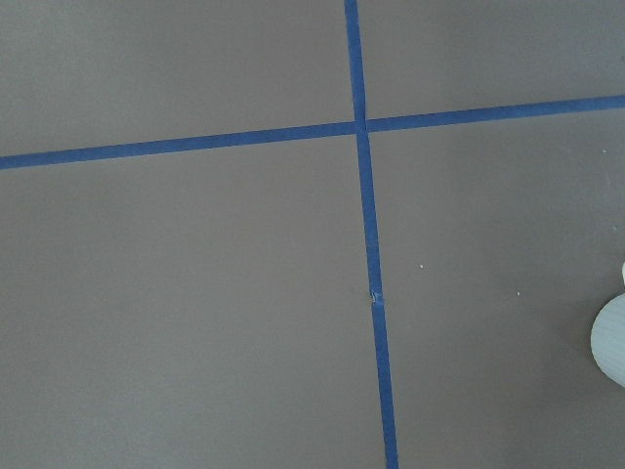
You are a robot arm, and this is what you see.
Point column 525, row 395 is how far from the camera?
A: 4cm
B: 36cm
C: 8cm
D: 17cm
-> B: 36cm
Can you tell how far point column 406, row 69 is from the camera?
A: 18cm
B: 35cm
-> B: 35cm
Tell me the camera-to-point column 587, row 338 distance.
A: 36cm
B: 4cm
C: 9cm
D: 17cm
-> A: 36cm
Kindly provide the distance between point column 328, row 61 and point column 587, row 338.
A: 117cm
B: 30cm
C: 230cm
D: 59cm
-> B: 30cm
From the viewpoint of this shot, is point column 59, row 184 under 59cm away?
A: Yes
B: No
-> A: Yes
